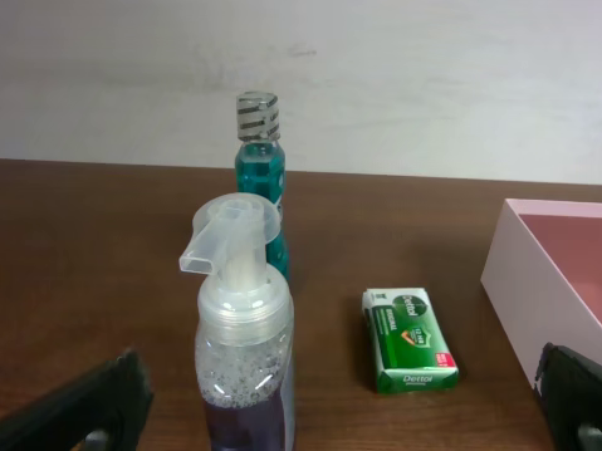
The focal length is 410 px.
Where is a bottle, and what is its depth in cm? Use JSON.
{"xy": [244, 333], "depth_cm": 16.5}
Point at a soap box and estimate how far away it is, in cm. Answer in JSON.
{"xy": [415, 364], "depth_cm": 28.4}
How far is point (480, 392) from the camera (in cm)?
29.7
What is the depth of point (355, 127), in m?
0.603
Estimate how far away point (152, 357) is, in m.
0.308
